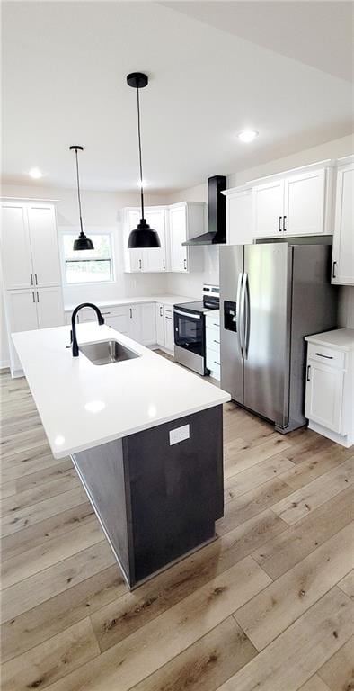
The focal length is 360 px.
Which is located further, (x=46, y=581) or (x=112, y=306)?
(x=112, y=306)

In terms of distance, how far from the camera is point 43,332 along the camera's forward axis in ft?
11.3

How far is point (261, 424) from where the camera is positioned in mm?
3463

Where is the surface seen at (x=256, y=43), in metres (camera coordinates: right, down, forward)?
(0.34, -1.29, 1.51)

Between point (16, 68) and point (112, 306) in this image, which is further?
point (112, 306)

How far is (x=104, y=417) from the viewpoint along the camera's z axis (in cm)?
163

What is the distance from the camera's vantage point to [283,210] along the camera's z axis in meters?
3.38

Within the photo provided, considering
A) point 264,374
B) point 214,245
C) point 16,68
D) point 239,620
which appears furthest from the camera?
point 214,245

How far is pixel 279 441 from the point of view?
124 inches

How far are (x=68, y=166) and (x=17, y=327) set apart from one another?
221 cm

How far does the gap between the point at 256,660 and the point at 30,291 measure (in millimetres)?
4630

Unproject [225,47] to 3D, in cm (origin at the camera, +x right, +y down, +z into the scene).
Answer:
(25, -154, 183)

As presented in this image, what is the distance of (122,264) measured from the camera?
604 centimetres

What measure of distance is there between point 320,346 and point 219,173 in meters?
2.80

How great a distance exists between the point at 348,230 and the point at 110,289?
157 inches

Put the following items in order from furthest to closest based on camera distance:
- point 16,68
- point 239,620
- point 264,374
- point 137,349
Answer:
point 264,374 → point 137,349 → point 16,68 → point 239,620

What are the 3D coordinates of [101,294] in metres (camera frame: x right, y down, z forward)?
(-1.27, -0.85, 5.93)

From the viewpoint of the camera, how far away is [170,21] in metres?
1.62

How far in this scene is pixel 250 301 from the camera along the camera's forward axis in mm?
3371

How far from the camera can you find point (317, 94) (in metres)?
2.38

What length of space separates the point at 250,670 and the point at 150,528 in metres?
0.68

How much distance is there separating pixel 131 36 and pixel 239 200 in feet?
8.27

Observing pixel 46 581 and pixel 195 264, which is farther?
pixel 195 264
